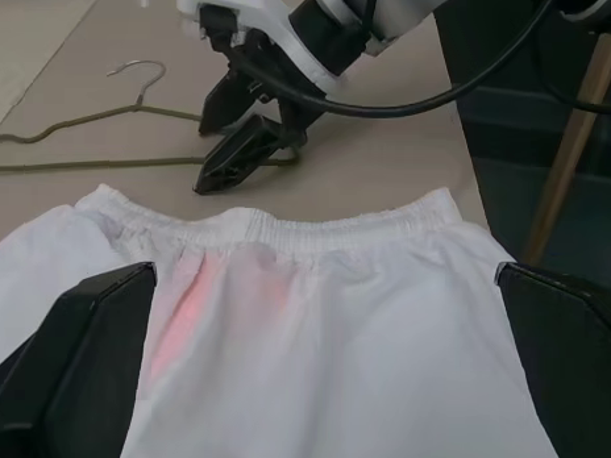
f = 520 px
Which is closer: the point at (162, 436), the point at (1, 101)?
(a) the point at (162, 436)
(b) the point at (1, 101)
(a) the point at (162, 436)
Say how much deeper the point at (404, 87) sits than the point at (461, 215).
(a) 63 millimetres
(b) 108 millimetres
(b) 108 millimetres
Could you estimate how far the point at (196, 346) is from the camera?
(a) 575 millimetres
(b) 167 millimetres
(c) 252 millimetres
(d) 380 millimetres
(c) 252 millimetres
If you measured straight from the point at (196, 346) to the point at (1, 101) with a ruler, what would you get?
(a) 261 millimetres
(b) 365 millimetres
(b) 365 millimetres
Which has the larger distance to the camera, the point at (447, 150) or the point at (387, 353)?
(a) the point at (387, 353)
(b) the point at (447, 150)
(b) the point at (447, 150)
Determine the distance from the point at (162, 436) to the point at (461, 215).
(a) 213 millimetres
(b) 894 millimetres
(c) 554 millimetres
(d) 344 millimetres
(a) 213 millimetres
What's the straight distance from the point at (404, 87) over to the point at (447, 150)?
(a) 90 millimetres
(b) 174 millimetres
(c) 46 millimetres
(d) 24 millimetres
(a) 90 millimetres
